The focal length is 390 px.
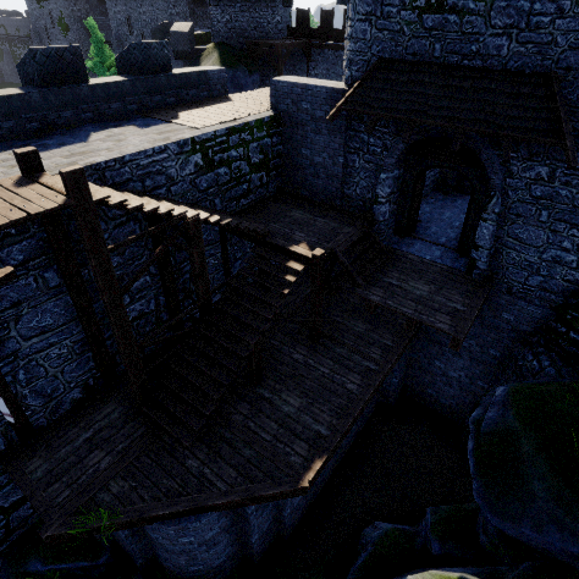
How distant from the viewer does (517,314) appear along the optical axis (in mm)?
11255

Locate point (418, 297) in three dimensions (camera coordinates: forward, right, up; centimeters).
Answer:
(1068, 357, -18)

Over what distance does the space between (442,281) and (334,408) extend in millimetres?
4755

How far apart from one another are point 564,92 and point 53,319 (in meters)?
12.7

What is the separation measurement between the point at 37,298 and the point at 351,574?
10.3 metres

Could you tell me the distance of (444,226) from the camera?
45.8 ft

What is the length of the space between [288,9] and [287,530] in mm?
32064

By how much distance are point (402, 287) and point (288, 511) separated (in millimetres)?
6818

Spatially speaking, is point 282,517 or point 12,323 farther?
point 282,517

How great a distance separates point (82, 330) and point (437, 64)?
11.2m

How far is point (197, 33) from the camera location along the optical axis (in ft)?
108

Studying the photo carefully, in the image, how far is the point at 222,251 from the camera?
43.2 feet

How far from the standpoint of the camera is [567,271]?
390 inches

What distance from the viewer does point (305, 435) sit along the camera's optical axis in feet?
33.1

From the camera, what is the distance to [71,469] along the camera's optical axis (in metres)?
9.56

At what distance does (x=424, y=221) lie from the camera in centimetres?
1426

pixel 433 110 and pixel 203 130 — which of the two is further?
pixel 203 130

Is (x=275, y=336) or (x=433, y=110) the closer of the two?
(x=433, y=110)

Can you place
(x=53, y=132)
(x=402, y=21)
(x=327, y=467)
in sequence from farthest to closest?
(x=327, y=467)
(x=53, y=132)
(x=402, y=21)

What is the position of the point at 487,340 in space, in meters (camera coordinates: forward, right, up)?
(12.29, 6.31, -1.56)

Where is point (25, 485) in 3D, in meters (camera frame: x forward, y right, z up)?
(9.27, -5.77, -4.24)

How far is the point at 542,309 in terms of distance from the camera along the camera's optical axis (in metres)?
10.7

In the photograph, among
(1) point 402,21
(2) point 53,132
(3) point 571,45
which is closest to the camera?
(3) point 571,45
